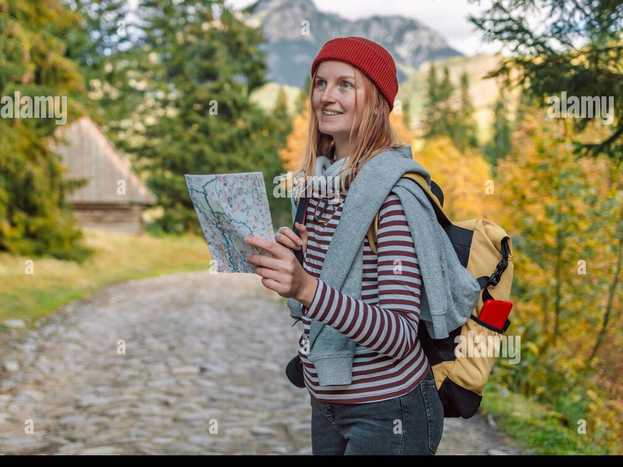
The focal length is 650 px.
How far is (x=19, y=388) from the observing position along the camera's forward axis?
22.4ft

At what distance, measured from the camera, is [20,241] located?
551 inches

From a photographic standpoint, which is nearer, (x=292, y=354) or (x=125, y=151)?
(x=292, y=354)

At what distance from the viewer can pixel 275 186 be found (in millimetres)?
3201

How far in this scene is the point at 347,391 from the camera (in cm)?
203

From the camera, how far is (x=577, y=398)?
278 inches

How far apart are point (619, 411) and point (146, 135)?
31.6 meters

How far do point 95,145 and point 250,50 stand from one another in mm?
13271

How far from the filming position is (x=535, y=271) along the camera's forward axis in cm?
839

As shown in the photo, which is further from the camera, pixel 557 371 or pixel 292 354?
pixel 292 354

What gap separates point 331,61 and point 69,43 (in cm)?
2827

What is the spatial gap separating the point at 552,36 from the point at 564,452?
3.38 metres

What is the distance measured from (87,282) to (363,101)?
1301 cm

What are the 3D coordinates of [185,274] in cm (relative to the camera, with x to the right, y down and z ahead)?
(-360, 117, 1846)

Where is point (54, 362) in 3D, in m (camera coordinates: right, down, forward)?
(-3.15, 1.58, 7.93)

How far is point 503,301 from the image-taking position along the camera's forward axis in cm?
207

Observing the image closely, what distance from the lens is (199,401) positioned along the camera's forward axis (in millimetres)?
6561

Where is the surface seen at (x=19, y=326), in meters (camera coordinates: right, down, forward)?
(-4.27, 1.36, 9.43)

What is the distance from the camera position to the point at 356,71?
210 centimetres

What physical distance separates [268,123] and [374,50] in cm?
3345
